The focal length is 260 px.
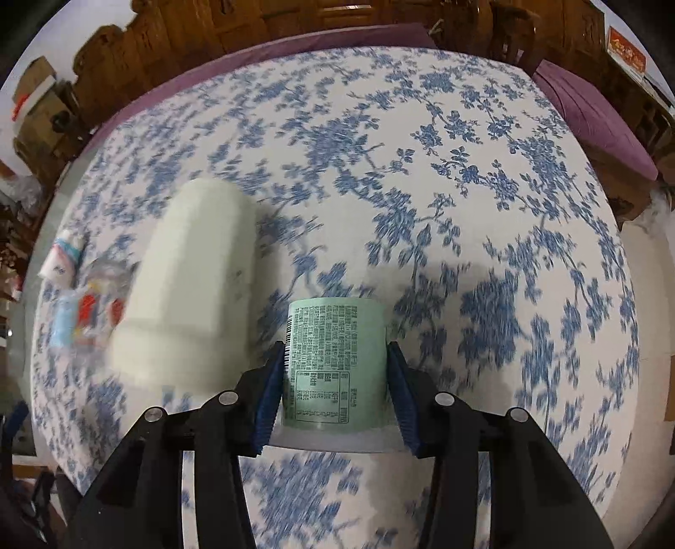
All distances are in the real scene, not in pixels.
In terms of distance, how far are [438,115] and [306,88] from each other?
17.8cm

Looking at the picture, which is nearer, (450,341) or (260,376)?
(260,376)

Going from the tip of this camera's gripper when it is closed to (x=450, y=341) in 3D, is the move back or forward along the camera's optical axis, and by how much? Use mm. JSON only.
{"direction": "forward", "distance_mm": 25}

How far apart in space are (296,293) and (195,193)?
98 millimetres

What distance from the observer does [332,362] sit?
99 mm

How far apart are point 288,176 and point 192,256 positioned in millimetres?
133

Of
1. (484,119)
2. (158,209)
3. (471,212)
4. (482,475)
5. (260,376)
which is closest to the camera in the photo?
(260,376)

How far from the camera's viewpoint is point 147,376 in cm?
8.8

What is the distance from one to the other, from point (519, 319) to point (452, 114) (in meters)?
0.224

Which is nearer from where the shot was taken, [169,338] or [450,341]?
[169,338]

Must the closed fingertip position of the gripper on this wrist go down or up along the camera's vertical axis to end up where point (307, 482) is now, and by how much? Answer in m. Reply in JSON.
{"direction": "down", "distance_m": 0.097}

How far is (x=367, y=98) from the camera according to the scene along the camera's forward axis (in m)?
0.247

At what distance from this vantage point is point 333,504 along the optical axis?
13.0 cm

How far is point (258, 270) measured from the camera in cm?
19.4

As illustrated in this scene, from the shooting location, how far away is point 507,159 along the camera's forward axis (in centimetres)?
19.3

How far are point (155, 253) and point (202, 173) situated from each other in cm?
17.3

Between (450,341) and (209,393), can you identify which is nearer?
(209,393)

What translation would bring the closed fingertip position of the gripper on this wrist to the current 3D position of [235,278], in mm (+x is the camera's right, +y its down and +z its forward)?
(-59, -40, 13)

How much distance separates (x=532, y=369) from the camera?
0.136 metres

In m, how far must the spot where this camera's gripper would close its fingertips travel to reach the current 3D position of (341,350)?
0.030

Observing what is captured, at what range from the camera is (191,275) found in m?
0.118

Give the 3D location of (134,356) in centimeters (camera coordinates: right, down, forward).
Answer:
(-9.3, 3.3, 9.0)

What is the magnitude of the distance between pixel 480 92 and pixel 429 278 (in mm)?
287

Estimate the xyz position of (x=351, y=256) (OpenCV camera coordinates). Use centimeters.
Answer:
(1.1, -2.0, 18.5)

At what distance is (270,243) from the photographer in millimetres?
200

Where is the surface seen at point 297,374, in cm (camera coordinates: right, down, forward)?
(-1.5, 3.6, 9.8)

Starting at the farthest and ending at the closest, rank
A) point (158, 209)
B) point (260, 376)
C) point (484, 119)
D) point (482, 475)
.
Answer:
point (158, 209) > point (484, 119) > point (482, 475) > point (260, 376)
